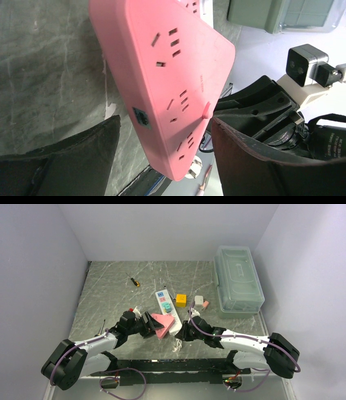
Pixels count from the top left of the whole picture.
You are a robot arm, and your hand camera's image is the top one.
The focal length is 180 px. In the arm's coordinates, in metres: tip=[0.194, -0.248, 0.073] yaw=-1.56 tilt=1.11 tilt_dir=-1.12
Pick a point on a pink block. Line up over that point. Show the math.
Pink block: at (163, 70)
Spot straight below the gripper: (165, 119)
Gap right in the image ≈ -0.029 m
Gap up in the image ≈ 0.056 m
Image right, in the arm's axes = (cos(yaw), sin(yaw)) = (cos(-1.56), sin(-1.56)) = (0.011, -1.000)
Image up, in the arm's axes = (-sin(yaw), cos(yaw)) = (1.000, 0.011)
Move = gap right × image right + gap up × image up = -0.029 × (0.011, -1.000) + 0.056 × (1.000, 0.011) = (0.056, 0.030) m
New position = tip + move = (0.194, -0.248) + (0.056, 0.030) = (0.250, -0.218) m
Length of the move = √(0.056² + 0.030²) = 0.064 m
Already lined up (within 0.02 m)? 0.064 ≥ 0.02, so no
